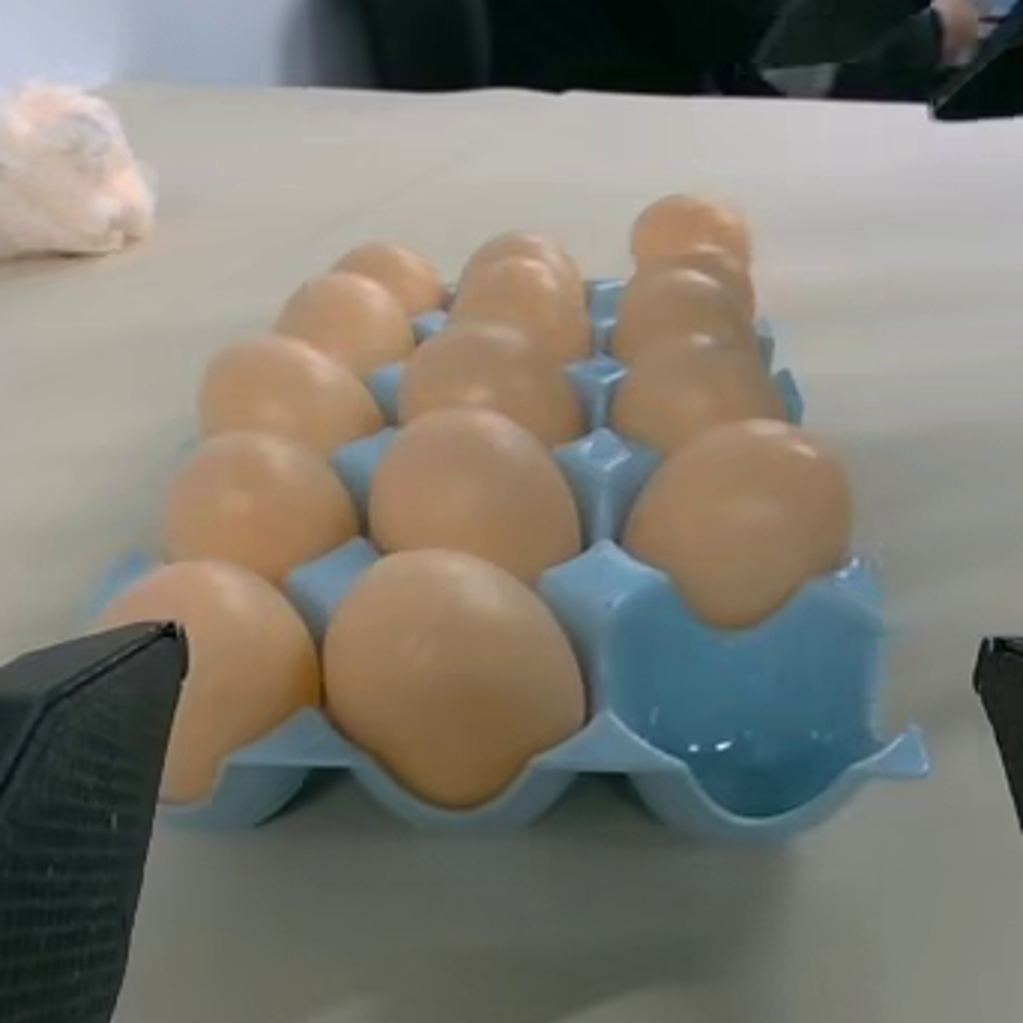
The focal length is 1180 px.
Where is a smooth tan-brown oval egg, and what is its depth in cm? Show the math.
Location: (456, 680)
Edge pixels: (357, 581), (530, 755)
Span in the image = √((530 − 357)² + (755 − 581)²) = 245 px
Actual span ≈ 3.3 cm
Distance = focal length × actual span / span in the image = 1180 × 3.3 / 245 = 15.9 cm
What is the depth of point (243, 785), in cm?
16.4
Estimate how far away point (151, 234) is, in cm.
50.8
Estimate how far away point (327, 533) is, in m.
0.192
